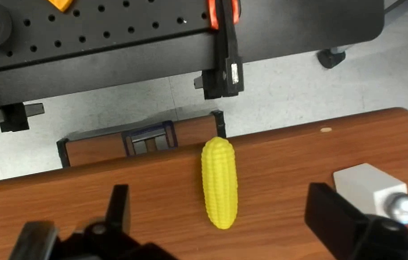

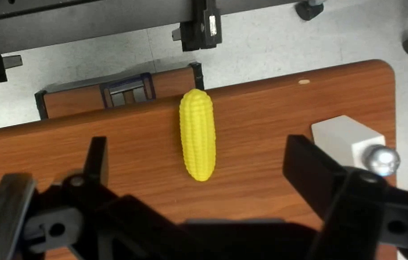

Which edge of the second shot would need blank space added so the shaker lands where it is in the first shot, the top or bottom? top
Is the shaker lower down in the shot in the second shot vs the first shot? no
